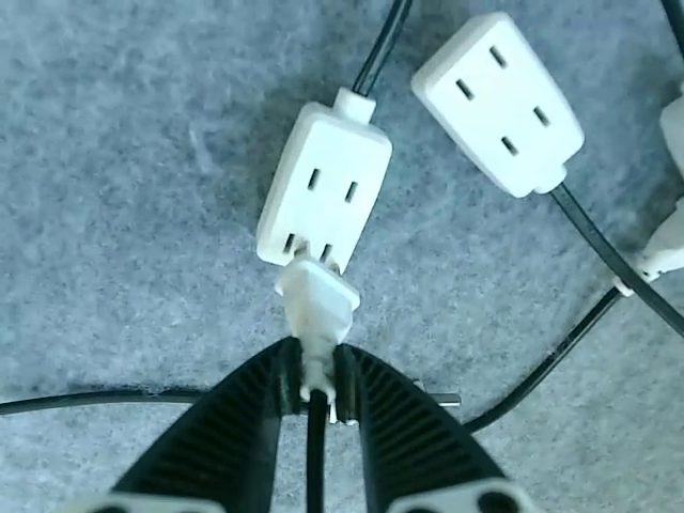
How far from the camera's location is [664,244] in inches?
6.89

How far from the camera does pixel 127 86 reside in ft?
0.459

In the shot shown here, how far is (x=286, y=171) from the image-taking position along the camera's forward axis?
139 millimetres

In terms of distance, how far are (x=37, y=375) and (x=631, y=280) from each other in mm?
225

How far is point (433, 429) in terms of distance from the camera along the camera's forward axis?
0.302 ft

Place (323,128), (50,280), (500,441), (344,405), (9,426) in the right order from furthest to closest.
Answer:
(500,441), (9,426), (50,280), (323,128), (344,405)

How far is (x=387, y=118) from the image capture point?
15.2 cm

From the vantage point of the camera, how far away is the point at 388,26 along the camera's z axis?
0.139 metres

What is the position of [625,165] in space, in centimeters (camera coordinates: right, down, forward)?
(9.4, -3.2, 16.8)

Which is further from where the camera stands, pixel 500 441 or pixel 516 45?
pixel 500 441

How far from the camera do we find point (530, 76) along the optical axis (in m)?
0.134

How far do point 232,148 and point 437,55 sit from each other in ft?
0.223

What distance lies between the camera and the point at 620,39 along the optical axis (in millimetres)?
149

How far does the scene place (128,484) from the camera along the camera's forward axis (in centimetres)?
7.7

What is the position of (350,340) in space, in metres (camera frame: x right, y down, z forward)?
(-0.001, 0.032, 0.187)

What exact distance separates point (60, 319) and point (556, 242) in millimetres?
181

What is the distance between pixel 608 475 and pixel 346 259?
7.55 inches

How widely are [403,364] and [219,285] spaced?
79 millimetres

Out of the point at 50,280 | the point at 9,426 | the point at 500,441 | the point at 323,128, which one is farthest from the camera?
the point at 500,441

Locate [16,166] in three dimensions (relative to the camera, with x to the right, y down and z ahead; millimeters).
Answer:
(-103, -28, 147)

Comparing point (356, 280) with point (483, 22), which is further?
point (356, 280)

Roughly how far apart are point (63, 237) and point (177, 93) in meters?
0.062
